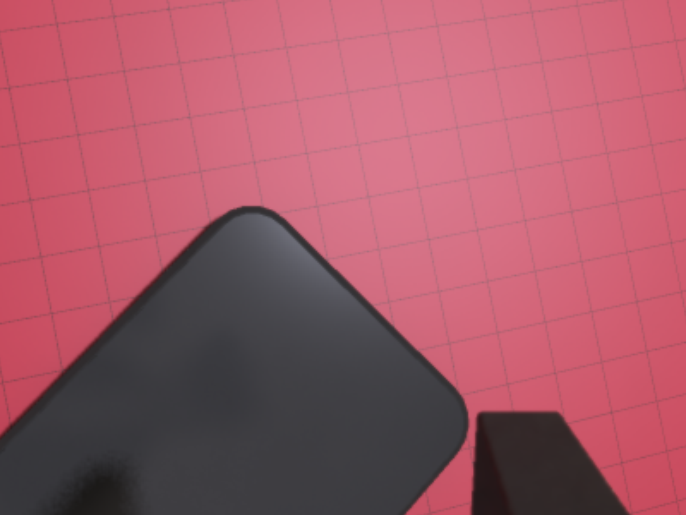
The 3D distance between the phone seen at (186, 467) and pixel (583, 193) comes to 117 millimetres.
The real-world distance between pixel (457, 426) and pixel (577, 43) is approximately 100 millimetres.
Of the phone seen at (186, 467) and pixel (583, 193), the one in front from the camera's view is the phone seen at (186, 467).
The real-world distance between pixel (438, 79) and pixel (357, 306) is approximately 60 millimetres.
